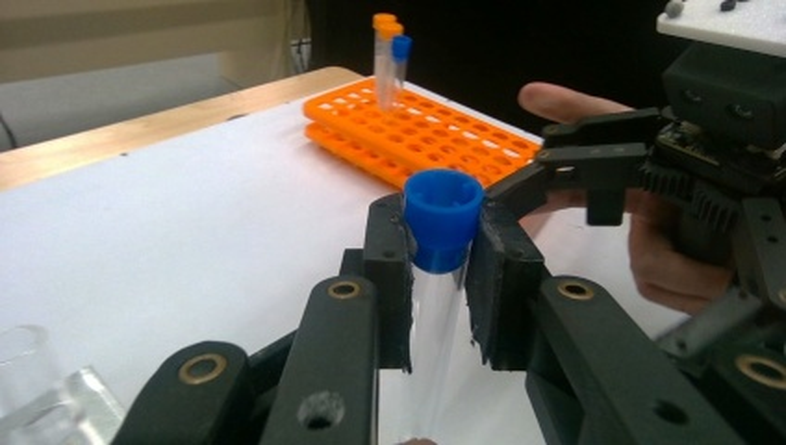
> Would a 1.3 inches slot accommodate the blue cap near (443, 191) widthwise? (Y/N)
Y
> What's the real length of the blue cap near (443, 191), longest dimension? No need to be exact. Don't use digits.
one inch
> For this image, determine the depth of the orange rack near (408, 139). No need to be exact. Don't use digits.
fifteen inches
